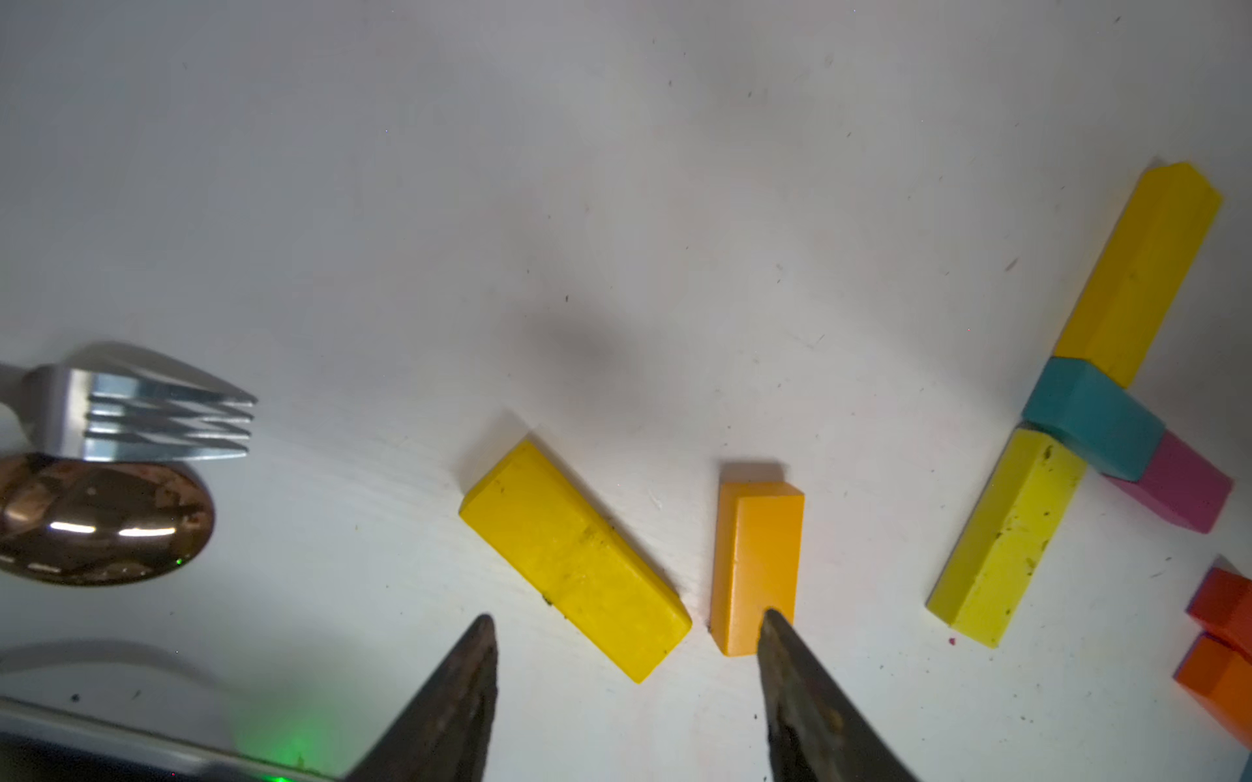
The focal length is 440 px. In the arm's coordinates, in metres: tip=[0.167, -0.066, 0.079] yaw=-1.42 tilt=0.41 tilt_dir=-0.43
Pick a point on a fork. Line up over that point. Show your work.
Fork: at (156, 416)
Where the gripper would land: (585, 519)
Offset right in the picture ≈ -0.126 m
Offset up in the picture ≈ 0.037 m
Picture right, in the arm's axes = (cos(yaw), sin(yaw)) = (cos(-1.42), sin(-1.42)) = (0.150, -0.989)
Picture up, in the arm's axes = (-sin(yaw), cos(yaw)) = (0.989, 0.150)
Move = offset right · picture right + offset up · picture up = -0.126 · (0.150, -0.989) + 0.037 · (0.989, 0.150) = (0.018, 0.130) m
Goal = tip + move = (0.167, -0.066) + (0.018, 0.130) = (0.185, 0.064) m
Length of the move = √(0.018² + 0.130²) = 0.131 m
Lined up already (within 0.02 m)? 0.131 ≥ 0.02, so no
